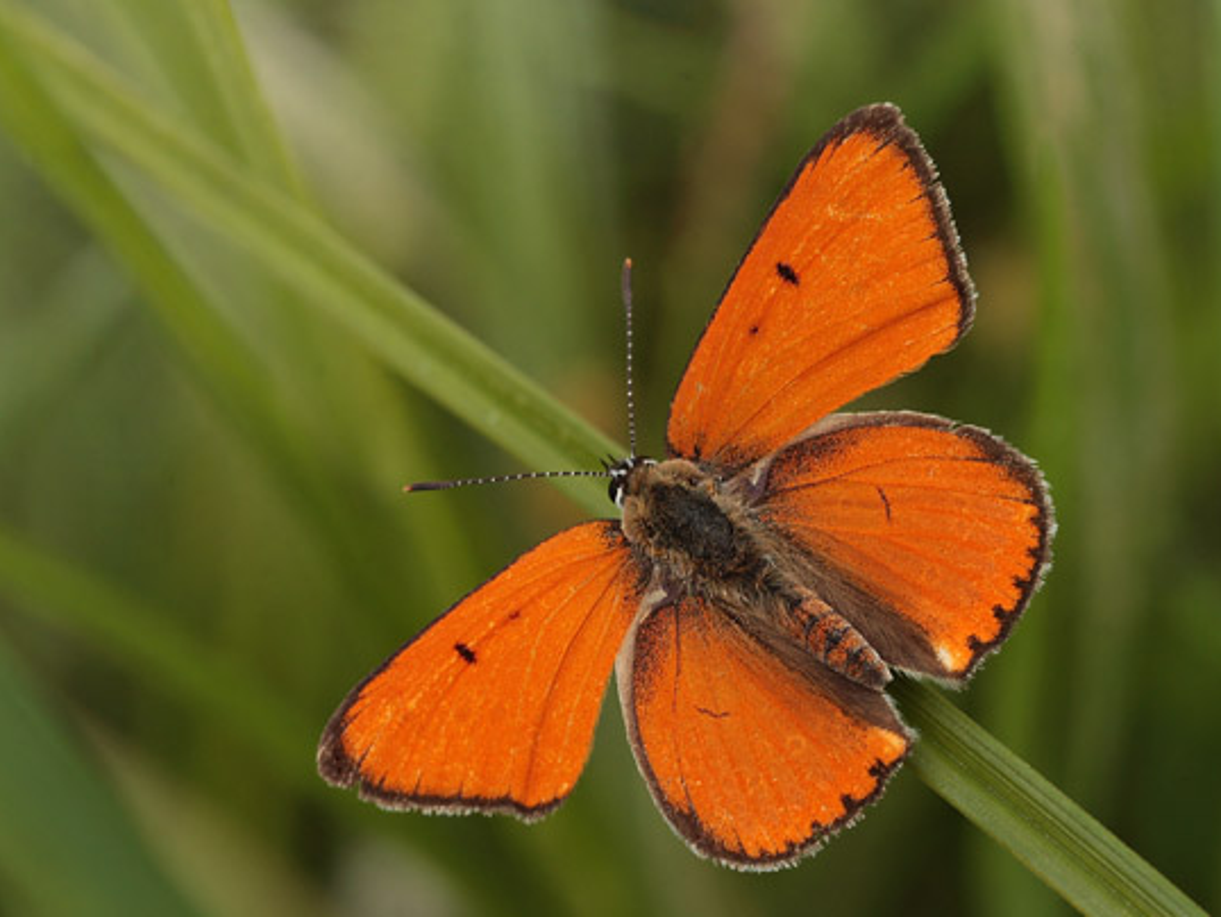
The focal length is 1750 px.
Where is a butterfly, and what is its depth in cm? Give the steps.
Pixel: (747, 554)
Edge pixels: (523, 813), (965, 262)
Size in the image = sqrt((965 - 523)**2 + (813 - 262)**2) = 706 px
True size ~ 2.9 cm
Distance from the camera = focal length * true size / size in the image = 1750 * 2.9 / 706 = 7.2 cm
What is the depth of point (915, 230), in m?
0.070
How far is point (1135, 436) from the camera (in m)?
0.088
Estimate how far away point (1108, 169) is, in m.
0.084
